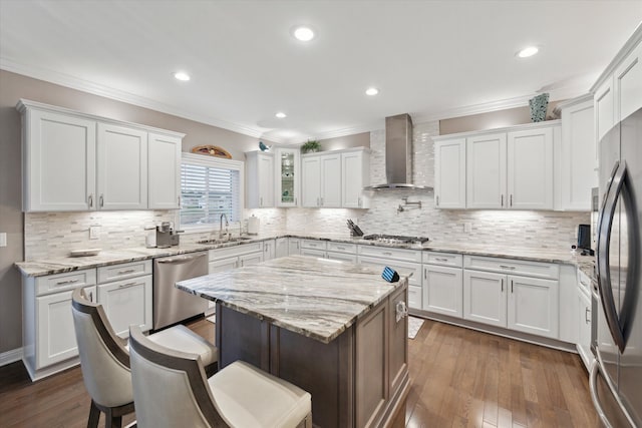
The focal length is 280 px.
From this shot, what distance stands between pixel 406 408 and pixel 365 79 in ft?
10.00

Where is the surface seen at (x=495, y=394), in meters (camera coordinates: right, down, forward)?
(1.36, 1.41, 2.18)

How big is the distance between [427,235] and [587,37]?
270cm

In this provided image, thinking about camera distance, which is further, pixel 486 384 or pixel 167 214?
pixel 167 214

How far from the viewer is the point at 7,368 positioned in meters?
2.53

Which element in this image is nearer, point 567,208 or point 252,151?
point 567,208

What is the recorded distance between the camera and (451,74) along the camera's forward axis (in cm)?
288

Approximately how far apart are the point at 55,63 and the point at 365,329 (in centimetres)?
364

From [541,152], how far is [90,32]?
4.45 metres

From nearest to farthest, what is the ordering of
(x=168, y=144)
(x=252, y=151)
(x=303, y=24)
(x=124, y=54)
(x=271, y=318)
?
(x=271, y=318)
(x=303, y=24)
(x=124, y=54)
(x=168, y=144)
(x=252, y=151)

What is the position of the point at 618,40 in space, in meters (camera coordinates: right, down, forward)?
(2.40, -1.40, 2.25)

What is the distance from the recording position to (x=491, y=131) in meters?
3.43

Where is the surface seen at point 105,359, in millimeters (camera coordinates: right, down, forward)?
(-1043, 705, 1350)

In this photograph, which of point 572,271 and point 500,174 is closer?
point 572,271

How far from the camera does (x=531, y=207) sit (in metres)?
3.21

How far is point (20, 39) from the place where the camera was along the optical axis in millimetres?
2273

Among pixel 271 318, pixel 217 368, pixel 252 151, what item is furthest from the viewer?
pixel 252 151

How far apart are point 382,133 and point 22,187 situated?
452 cm

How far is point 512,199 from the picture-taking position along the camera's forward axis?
3.33 meters

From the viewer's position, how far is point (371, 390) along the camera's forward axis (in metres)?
1.67

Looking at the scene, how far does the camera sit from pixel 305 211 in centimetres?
562

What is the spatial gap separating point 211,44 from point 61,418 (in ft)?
9.90

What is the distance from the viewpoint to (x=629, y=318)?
0.93 m
